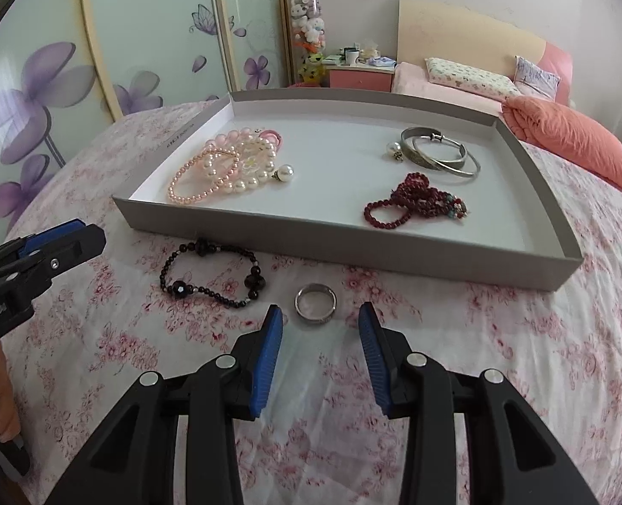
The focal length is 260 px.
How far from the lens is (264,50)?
141.2 centimetres

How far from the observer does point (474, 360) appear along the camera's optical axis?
10.4cm

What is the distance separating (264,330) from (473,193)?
0.599 ft

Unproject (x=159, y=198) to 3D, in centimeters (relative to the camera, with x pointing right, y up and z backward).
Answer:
(-13.2, 4.6, -19.9)

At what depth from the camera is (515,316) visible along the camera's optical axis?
11.4 centimetres

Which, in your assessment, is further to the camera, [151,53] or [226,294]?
[151,53]

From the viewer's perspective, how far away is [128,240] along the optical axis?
0.572 ft

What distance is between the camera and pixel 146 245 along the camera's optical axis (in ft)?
0.554

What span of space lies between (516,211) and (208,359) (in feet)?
0.775

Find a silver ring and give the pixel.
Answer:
(315,302)

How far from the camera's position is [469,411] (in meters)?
0.060

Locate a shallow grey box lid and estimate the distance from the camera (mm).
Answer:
[347, 241], 126 mm

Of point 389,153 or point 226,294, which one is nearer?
point 226,294

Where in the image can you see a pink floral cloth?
(534, 373)

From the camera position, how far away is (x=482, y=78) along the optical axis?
1.119 metres

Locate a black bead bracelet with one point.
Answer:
(211, 276)

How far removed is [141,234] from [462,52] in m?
2.149

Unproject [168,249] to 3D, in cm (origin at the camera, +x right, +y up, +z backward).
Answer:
(-10.0, 0.1, -16.5)

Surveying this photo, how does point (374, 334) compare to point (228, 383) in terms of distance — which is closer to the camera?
point (228, 383)

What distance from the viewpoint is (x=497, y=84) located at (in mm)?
1077

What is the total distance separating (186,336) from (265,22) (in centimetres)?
201.8
